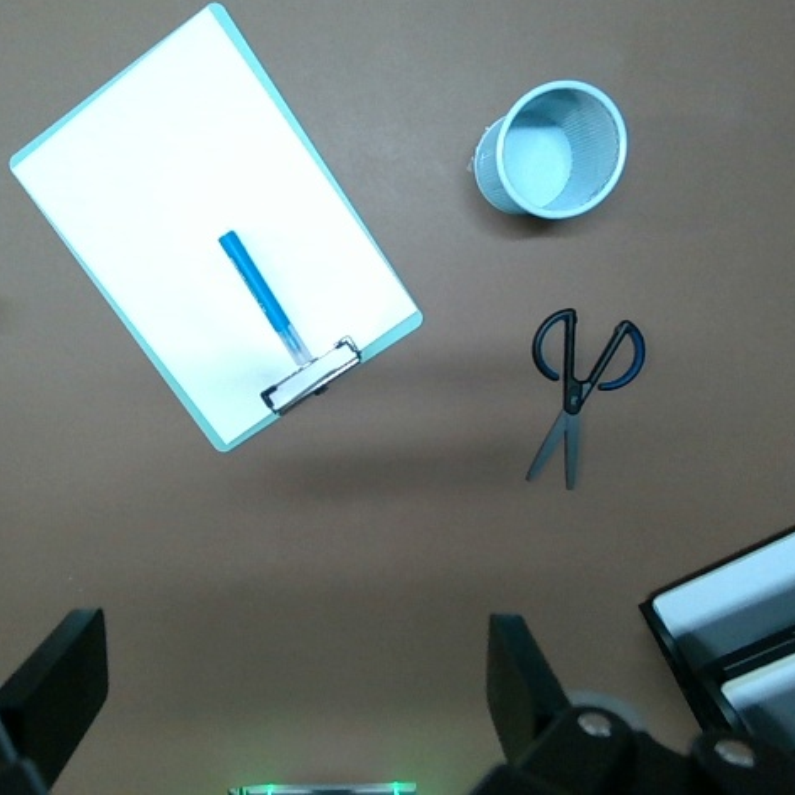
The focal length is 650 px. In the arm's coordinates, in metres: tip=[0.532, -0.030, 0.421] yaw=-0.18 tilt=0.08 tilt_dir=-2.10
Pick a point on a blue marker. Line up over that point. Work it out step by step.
Blue marker: pixel (231, 243)
Spot straight below the gripper: (341, 370)
Offset right in the picture ≈ -0.089 m
Offset up in the picture ≈ 0.111 m
Picture right, in the arm's axes = (cos(yaw), sin(yaw)) = (cos(-0.18), sin(-0.18)) = (0.984, -0.179)
Picture up, in the arm's axes = (-sin(yaw), cos(yaw)) = (0.179, 0.984)
Move = offset right × picture right + offset up × picture up = -0.089 × (0.984, -0.179) + 0.111 × (0.179, 0.984) = (-0.068, 0.125) m
New position = tip + move = (0.532, -0.030) + (-0.068, 0.125) = (0.464, 0.095) m
Length of the move = √((-0.068)² + 0.125²) = 0.142 m
Lined up before the move (within 0.02 m)? 0.142 ≥ 0.02, so no
